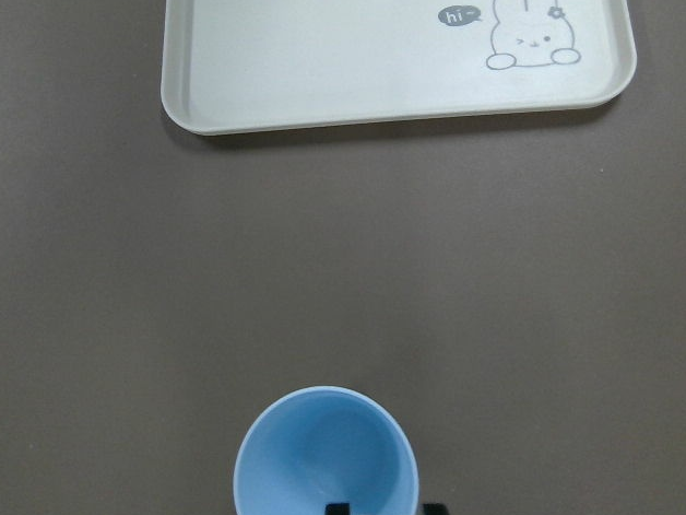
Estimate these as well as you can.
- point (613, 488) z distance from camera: 10.6 inches.
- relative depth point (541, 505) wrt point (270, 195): -2.2 inches.
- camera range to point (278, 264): 12.5 inches.
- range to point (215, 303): 12.4 inches.
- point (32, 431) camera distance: 12.1 inches.
